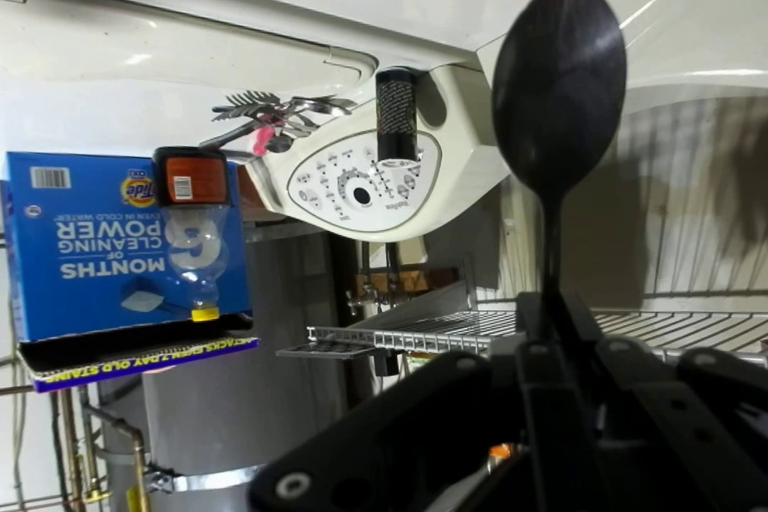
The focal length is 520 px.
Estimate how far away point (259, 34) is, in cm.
41.5
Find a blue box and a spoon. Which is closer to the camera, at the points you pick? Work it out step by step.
Blue box: pixel (120, 248), depth ~ 73.4 cm
Spoon: pixel (559, 97), depth ~ 15.0 cm
Comparison: 15.0 < 73.4
Answer: spoon
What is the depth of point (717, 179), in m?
0.69
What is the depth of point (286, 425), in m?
1.25
